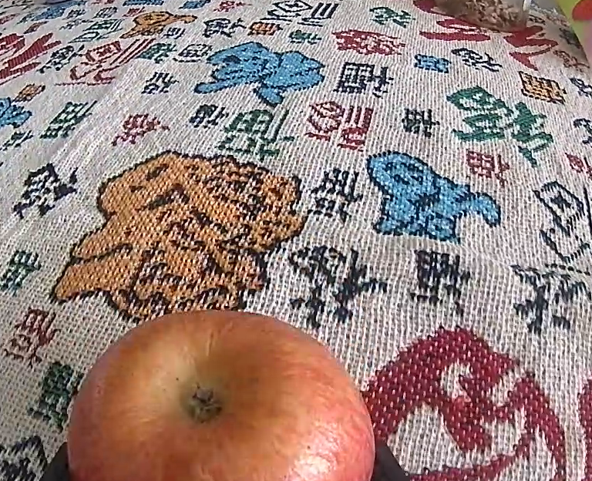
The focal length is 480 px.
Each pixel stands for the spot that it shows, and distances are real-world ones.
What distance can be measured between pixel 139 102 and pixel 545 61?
284 millimetres

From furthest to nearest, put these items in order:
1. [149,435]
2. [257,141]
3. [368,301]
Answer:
[257,141] > [368,301] > [149,435]

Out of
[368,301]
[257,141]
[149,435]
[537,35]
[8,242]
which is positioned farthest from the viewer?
[537,35]

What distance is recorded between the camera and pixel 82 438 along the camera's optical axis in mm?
75

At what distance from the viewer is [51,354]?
0.145 metres

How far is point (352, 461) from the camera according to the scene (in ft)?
0.278

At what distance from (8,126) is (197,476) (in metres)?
0.265

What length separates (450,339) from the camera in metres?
0.151

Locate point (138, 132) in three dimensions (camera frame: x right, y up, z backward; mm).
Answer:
(-78, 57, -231)

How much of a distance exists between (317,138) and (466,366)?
0.126 metres

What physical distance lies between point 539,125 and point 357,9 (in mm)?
176

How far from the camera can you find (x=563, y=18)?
0.381m

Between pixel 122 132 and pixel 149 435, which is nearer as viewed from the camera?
pixel 149 435

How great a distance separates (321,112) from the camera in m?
0.237

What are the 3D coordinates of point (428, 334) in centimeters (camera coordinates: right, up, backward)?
(4.5, -3.0, -15.2)

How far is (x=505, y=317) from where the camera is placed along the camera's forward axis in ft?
0.507

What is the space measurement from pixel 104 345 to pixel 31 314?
0.120 ft

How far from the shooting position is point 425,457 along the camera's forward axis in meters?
0.124

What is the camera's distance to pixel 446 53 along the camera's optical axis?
0.294m

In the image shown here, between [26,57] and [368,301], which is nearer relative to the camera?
[368,301]

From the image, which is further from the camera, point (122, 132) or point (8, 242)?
point (122, 132)

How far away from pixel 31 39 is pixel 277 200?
12.53 inches

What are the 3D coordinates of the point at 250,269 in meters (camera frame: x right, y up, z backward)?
(-0.016, -0.010, -0.167)
